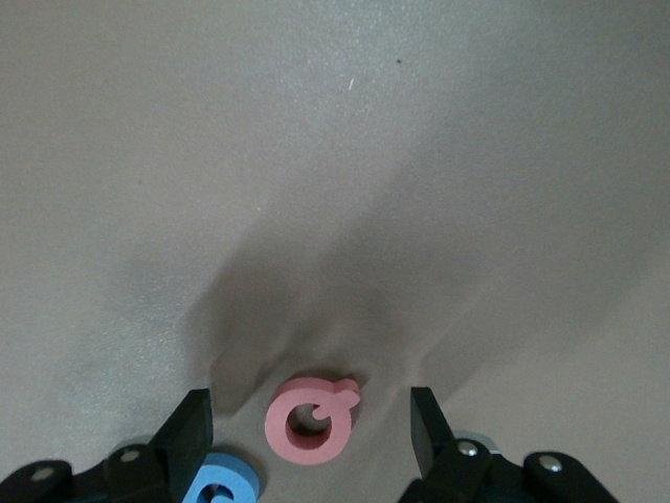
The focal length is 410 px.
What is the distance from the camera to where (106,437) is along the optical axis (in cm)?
15.9

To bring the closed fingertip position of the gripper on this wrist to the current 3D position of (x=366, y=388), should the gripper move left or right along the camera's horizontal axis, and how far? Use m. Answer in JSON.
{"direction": "right", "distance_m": 0.022}

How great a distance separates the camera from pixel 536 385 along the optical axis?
160mm

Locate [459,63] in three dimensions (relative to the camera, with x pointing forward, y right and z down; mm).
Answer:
(140, 42, -66)

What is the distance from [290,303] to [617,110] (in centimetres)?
13.7

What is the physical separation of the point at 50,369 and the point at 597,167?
0.219 metres

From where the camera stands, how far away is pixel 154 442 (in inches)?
4.55

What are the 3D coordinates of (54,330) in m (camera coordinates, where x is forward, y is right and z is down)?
(0.151, -0.107, 0.029)

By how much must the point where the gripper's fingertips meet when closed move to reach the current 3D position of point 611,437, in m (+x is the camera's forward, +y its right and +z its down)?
(0.001, 0.124, 0.016)

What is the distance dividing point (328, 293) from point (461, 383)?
0.209ft

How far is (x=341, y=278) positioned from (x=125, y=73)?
104 mm

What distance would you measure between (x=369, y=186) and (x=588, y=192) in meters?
0.081

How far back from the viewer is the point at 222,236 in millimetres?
147

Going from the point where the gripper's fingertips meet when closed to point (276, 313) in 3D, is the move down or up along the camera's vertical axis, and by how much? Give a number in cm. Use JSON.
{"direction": "up", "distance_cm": 3.7}

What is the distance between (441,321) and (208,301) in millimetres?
88

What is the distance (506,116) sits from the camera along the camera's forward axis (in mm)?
143

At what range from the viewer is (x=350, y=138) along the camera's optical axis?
14.3 centimetres

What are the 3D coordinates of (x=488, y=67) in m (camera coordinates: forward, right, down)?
(0.140, 0.053, -0.065)

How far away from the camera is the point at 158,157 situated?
142mm

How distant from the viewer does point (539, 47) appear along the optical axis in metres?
0.140

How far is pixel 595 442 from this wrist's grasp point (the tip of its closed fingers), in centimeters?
11.8

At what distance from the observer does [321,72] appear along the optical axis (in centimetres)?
13.9
